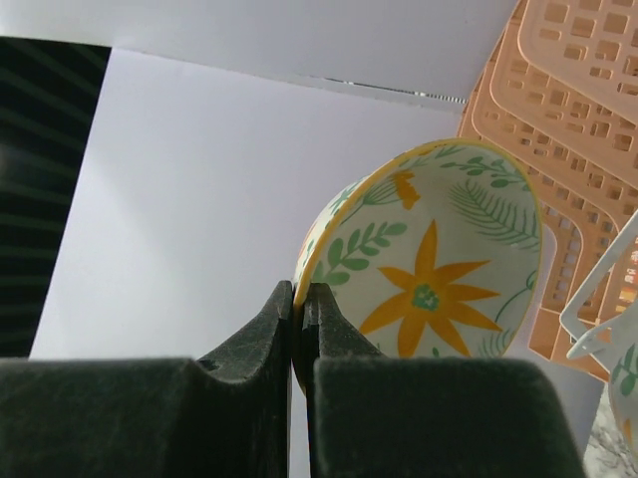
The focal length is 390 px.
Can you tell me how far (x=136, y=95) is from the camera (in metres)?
0.729

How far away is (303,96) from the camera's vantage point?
66.1cm

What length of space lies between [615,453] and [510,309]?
0.437 metres

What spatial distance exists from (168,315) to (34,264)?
193.0 centimetres

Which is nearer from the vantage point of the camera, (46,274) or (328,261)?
(328,261)

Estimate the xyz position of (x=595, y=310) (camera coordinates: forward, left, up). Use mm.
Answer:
(468, -331, -84)

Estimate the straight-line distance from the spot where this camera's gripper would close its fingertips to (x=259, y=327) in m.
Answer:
0.052

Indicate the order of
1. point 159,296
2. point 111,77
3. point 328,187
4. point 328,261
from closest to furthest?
point 328,261 < point 328,187 < point 159,296 < point 111,77

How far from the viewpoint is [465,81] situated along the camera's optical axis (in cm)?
53.2

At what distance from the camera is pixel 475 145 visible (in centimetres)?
15.2

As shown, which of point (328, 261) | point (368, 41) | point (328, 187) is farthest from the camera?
point (328, 187)

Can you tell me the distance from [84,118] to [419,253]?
244.2 cm

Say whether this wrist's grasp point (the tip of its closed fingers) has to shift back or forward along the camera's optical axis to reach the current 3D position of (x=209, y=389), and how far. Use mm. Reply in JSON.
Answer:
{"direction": "back", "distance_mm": 112}

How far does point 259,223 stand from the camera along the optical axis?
66.0 centimetres

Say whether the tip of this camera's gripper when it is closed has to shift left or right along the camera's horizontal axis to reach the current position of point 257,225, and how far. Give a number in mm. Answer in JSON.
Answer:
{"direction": "left", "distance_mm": 99}

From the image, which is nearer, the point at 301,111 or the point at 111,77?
the point at 301,111

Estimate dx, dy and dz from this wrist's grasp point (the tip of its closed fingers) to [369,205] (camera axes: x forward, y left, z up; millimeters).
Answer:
(20, -28, 33)

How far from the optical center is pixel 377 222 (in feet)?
0.573

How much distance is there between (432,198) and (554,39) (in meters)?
0.207

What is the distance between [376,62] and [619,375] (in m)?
0.505

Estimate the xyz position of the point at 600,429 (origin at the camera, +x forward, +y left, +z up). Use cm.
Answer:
(49.7, -35.8, -24.2)

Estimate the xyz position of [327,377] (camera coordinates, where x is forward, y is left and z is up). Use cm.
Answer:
(3.4, -0.1, -1.2)

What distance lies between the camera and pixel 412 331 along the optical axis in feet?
0.602

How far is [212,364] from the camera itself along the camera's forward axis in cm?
7.3

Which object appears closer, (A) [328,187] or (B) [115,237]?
(A) [328,187]

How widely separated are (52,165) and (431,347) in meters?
2.394

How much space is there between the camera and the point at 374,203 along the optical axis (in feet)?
0.558
